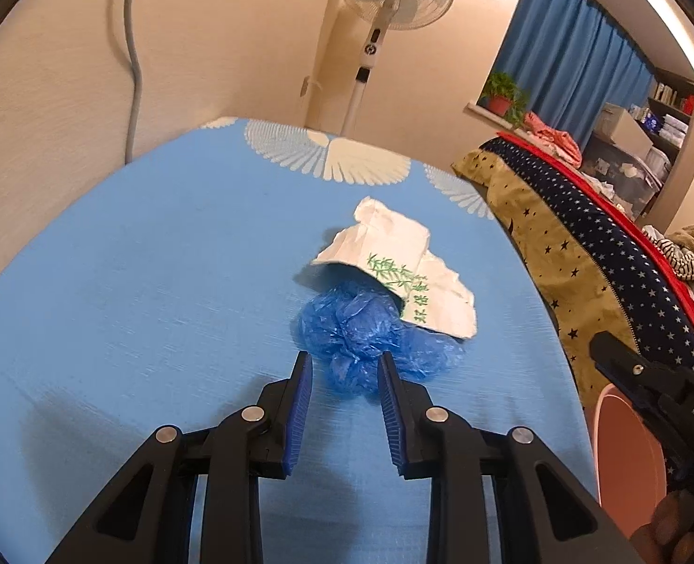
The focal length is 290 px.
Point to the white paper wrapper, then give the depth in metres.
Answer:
[395, 272], 0.184 metres

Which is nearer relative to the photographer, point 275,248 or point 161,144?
point 275,248

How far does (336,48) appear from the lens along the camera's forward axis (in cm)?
102.5

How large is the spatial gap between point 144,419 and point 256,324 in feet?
0.27

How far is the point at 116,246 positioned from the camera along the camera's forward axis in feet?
0.52

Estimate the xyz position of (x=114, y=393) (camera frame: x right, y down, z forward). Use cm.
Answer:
(-11.3, 5.4, 10.0)

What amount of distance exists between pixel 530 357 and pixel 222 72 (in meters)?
0.55

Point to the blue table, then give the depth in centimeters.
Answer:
(157, 286), 15.3 centimeters

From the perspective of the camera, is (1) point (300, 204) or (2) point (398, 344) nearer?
(2) point (398, 344)

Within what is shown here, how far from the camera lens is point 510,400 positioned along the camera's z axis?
16.6cm

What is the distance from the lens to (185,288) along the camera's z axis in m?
0.16

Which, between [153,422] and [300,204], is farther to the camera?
[300,204]

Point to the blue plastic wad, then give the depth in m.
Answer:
(369,330), 0.152 m

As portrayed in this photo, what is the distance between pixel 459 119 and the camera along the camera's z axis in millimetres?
1229

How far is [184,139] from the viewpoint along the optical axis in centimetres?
30.0

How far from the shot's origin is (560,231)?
0.49m

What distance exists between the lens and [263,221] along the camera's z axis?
0.758 feet

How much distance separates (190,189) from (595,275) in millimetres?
612

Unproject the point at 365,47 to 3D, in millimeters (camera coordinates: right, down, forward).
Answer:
(72, -928, 870)

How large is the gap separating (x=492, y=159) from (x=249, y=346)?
983 millimetres
